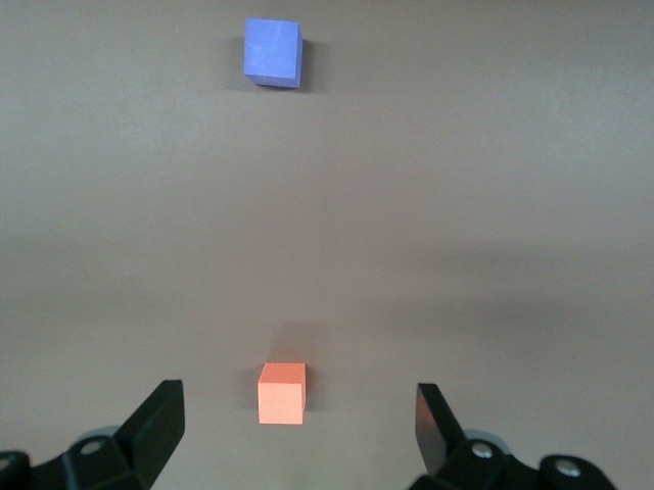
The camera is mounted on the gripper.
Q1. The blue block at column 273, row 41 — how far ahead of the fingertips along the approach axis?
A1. Roughly 31.3 cm

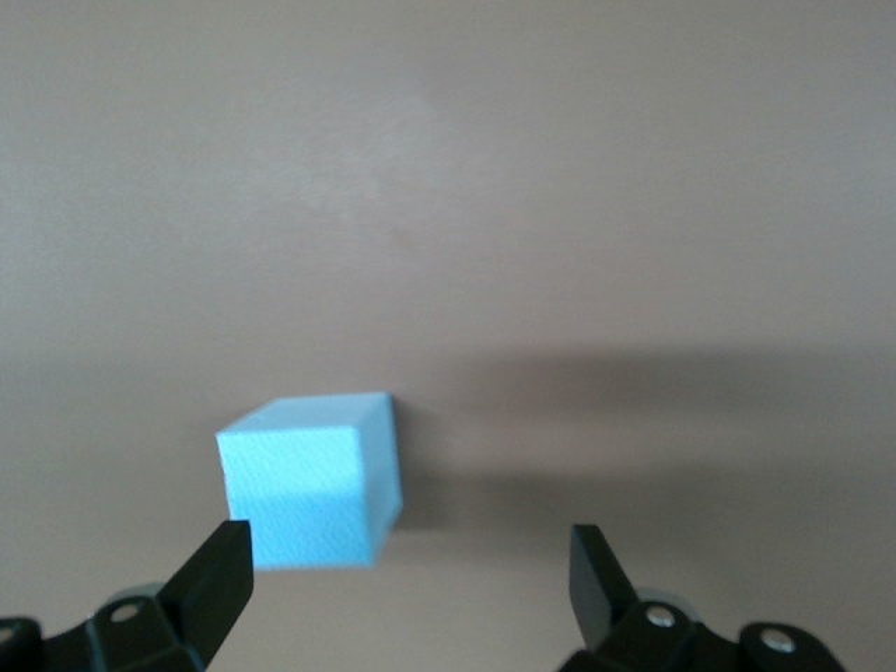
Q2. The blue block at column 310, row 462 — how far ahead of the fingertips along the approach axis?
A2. Roughly 4.8 cm

